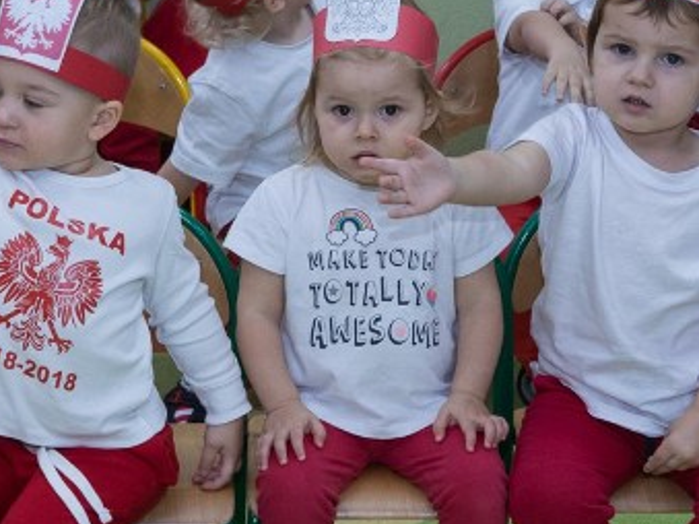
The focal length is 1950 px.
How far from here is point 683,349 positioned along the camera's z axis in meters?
2.85

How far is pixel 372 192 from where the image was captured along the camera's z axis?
9.36ft

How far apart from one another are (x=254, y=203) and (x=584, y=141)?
1.63 feet

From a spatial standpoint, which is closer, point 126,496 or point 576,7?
point 126,496

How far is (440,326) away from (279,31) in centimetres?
80

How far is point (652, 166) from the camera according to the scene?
285 centimetres

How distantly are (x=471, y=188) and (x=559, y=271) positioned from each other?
1.02 feet

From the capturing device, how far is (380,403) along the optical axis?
284 cm

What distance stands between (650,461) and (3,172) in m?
1.01

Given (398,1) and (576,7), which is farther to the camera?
(576,7)

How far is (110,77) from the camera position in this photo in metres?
2.72

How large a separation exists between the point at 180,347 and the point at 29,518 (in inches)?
13.0

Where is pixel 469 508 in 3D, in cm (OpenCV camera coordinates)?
(17, 35, 277)

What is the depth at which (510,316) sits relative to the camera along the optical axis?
2.97m

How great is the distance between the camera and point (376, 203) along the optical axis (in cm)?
284

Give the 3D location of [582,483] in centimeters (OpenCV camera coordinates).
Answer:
(33, 31, 276)

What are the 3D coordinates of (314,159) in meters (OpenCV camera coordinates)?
(-0.05, -0.15, 2.88)

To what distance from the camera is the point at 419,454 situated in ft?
9.25

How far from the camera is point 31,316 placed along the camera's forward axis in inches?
106

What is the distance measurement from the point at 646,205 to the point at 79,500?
0.91 m

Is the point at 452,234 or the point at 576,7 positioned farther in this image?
the point at 576,7
